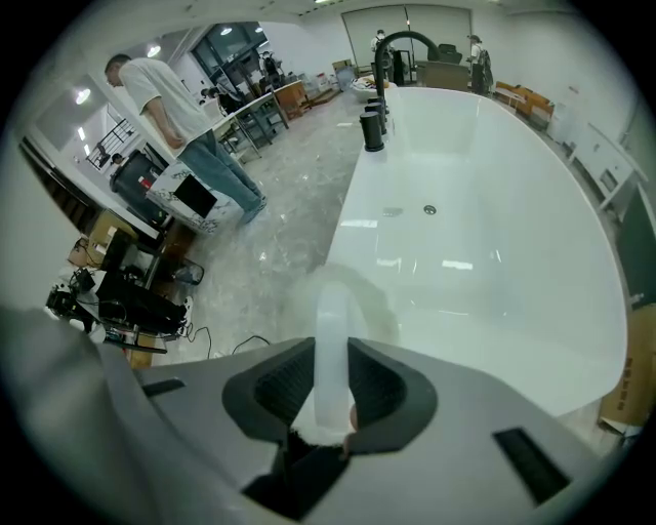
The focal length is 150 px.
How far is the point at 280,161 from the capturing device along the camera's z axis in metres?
1.690

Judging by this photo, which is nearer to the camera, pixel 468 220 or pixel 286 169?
pixel 468 220

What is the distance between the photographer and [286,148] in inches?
72.84

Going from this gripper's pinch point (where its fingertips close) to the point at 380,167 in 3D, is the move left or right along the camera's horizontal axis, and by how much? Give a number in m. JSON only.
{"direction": "right", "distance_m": 0.112}

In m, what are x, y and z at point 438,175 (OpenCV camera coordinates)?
(0.654, -0.547, 0.768)

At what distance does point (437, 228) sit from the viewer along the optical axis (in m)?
0.654

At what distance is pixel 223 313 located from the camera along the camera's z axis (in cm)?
96.5

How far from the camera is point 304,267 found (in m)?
0.922

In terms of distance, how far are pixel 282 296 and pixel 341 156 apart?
1380 millimetres

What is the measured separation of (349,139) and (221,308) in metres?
2.050

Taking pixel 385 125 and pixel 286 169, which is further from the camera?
pixel 286 169

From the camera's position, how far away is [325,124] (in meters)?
1.905

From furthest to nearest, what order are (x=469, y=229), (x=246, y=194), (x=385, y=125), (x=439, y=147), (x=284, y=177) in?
(x=284, y=177) → (x=246, y=194) → (x=439, y=147) → (x=469, y=229) → (x=385, y=125)

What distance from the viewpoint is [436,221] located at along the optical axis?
666 millimetres

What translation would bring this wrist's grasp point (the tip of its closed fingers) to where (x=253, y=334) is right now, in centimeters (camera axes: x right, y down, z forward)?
(-46.4, 37.1, 72.5)

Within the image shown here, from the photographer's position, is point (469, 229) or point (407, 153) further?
point (407, 153)

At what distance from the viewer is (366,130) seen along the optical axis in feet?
0.914

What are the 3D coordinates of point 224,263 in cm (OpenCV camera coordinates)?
(-91.6, -1.3, 117.7)

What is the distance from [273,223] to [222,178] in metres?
0.540

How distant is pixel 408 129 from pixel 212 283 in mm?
1904

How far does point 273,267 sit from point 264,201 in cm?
76.9

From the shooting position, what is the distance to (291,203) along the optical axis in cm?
122.0

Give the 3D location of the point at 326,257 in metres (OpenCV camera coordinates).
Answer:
(-0.031, -0.039, 0.902)

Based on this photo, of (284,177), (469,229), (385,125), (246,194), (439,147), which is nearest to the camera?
(385,125)

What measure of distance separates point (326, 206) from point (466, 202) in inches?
34.93

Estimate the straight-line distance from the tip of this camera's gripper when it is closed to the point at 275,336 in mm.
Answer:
826

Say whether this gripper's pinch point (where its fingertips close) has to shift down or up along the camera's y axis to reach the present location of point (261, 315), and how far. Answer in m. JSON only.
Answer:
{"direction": "down", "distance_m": 0.255}
